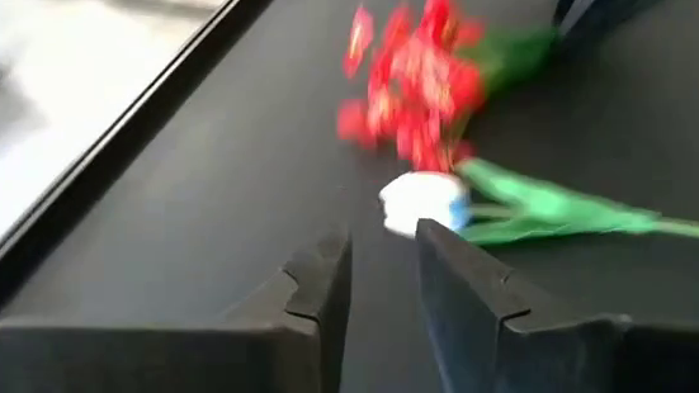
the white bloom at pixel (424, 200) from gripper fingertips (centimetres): 13.2
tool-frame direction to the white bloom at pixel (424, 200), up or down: down
